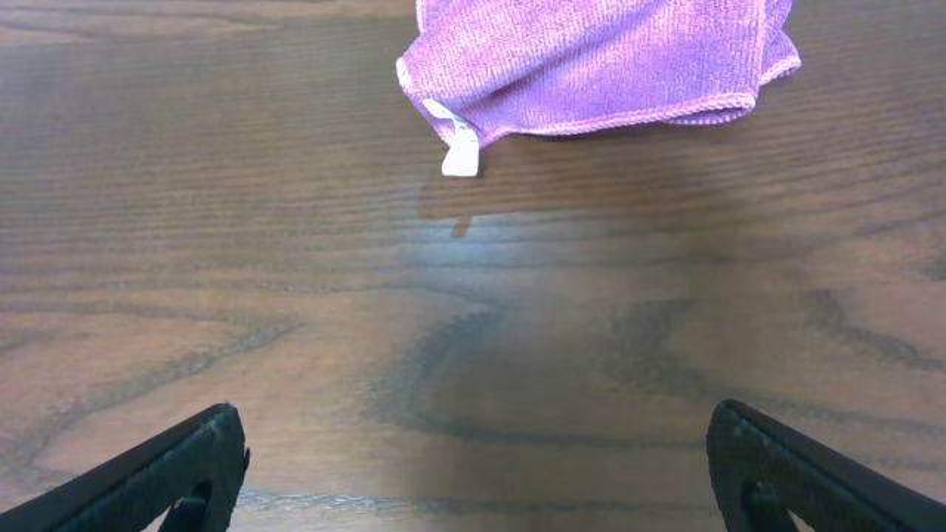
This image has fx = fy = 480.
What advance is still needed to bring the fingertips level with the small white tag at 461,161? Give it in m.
0.137 m.
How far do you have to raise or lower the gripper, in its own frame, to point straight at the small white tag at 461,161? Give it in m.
Up: 0.025 m.
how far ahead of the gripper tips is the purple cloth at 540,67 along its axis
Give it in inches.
5.2 in.
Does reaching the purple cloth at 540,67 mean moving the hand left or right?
Right.
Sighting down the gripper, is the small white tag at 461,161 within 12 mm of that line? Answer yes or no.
No.
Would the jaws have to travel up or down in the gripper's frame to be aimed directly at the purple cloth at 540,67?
Up.
